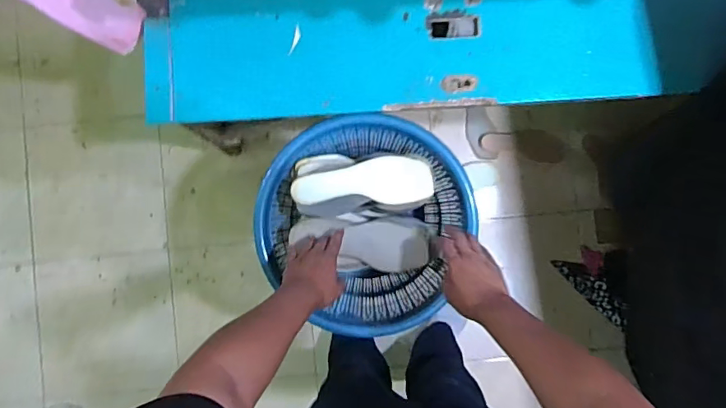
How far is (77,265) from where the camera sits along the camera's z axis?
1451 millimetres

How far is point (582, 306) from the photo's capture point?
4.684 feet

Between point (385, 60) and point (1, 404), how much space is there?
148.8 cm

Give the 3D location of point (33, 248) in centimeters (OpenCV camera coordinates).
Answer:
(-94.7, 12.4, 144.7)

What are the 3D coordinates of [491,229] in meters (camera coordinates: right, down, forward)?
(0.380, 0.074, 1.491)

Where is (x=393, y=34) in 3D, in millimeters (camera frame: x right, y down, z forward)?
(54, -297, 866)

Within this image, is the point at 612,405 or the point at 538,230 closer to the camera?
the point at 612,405

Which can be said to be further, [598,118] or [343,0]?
[598,118]

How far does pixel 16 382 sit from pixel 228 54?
1.247 metres

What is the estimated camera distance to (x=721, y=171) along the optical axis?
88.3cm

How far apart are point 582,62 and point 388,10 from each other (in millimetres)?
344

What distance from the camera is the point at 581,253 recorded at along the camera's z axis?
142.4cm

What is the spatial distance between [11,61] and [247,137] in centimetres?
72.6

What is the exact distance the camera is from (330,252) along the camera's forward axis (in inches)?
31.57

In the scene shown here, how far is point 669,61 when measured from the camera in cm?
84.0

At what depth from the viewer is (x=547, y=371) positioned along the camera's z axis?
0.520 m

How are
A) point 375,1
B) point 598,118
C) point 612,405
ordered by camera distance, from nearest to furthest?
point 612,405 < point 375,1 < point 598,118

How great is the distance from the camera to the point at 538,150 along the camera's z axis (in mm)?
1415

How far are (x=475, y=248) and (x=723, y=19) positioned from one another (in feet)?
1.675

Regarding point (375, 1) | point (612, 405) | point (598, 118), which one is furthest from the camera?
point (598, 118)

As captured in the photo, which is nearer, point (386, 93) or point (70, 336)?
point (386, 93)

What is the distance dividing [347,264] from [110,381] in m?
0.820

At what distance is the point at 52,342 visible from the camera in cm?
144.0
